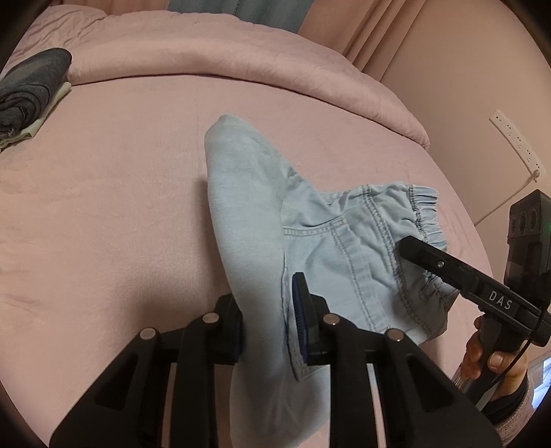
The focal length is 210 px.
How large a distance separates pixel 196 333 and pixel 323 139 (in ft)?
1.148

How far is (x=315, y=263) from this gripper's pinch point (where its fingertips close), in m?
0.036

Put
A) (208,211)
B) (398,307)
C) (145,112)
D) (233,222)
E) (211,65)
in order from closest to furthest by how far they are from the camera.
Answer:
(233,222)
(398,307)
(208,211)
(145,112)
(211,65)

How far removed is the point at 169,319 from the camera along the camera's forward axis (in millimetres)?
119

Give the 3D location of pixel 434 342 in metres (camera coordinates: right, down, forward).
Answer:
(0.204, 0.149, 0.186)

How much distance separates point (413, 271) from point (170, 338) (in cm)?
17.1

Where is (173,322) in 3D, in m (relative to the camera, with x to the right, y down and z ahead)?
(-0.069, 0.063, 0.119)

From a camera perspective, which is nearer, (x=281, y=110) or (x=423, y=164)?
(x=281, y=110)

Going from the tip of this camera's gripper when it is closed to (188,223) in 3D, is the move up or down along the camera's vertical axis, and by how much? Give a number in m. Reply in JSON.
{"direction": "up", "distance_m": 0.037}

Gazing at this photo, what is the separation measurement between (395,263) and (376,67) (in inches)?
61.54

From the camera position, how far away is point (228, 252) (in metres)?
0.101

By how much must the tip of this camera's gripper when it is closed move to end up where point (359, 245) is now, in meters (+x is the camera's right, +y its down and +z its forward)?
(0.065, -0.020, 0.026)

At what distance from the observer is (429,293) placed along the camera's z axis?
136 mm

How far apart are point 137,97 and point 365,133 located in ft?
1.592

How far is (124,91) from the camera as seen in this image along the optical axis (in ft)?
0.790

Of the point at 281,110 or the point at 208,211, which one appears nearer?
the point at 208,211

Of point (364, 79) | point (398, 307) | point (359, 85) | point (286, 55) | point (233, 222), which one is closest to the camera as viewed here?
point (233, 222)

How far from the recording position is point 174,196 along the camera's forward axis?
17.4cm

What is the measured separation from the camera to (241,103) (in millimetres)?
316

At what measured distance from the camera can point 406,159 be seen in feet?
1.541

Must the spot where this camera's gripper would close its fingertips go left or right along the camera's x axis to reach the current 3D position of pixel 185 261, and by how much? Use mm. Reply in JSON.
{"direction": "left", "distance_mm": 67}

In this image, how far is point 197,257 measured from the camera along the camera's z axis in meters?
0.152

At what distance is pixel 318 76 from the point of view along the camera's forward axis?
413mm

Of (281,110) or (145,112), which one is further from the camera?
(281,110)

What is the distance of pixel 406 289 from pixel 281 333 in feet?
0.367

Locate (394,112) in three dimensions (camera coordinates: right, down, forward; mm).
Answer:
(390, -376, 544)

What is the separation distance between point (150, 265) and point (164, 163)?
0.112m
